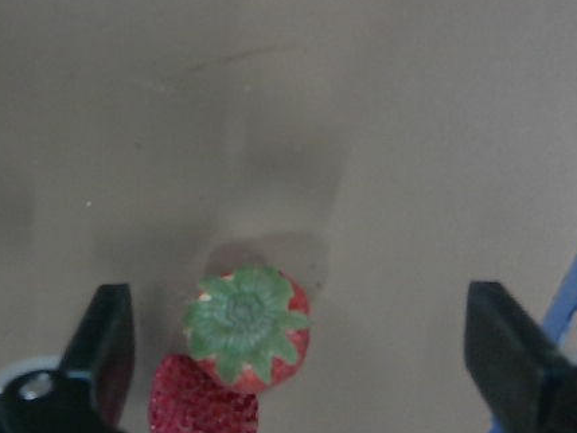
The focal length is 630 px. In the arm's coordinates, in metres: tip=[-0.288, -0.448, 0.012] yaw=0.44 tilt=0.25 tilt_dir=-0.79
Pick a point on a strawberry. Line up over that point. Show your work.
Strawberry: at (246, 322)
Going straight down, the gripper lands at: (298, 305)
Gap right in the image ≈ -0.013 m
Gap up in the image ≈ 0.001 m
Image right, in the arm's axes = (cos(yaw), sin(yaw)) = (cos(0.44), sin(0.44)) = (0.905, 0.426)
Image up, in the arm's axes = (-sin(yaw), cos(yaw)) = (-0.426, 0.905)
Move = gap right × image right + gap up × image up = -0.013 × (0.905, 0.426) + 0.001 × (-0.426, 0.905) = (-0.012, -0.005) m
Target = tip + move = (-0.288, -0.448) + (-0.012, -0.005) = (-0.300, -0.453) m
Distance to move = √((-0.012)² + (-0.005)²) = 0.013 m
Lined up to begin with (within 0.02 m)? 0.013 < 0.02, so yes
